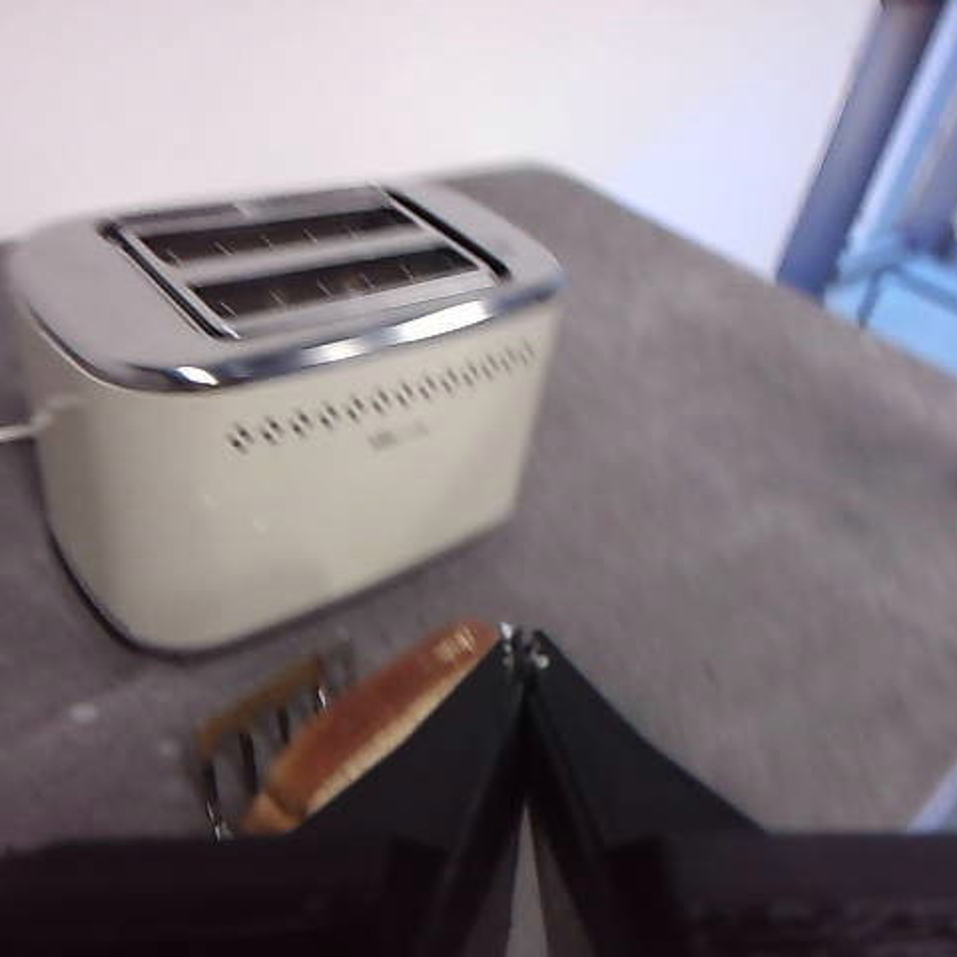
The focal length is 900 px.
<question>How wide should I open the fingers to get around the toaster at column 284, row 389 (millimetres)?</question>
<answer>About 252 mm.</answer>
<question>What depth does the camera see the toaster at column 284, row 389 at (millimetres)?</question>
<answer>About 368 mm.</answer>
